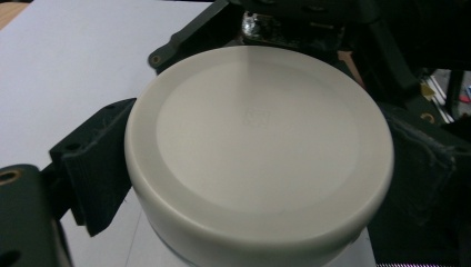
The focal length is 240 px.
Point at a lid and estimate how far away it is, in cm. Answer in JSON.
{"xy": [256, 145], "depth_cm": 7.3}
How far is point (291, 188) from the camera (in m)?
0.065
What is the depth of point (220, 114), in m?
0.079
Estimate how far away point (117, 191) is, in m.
0.081
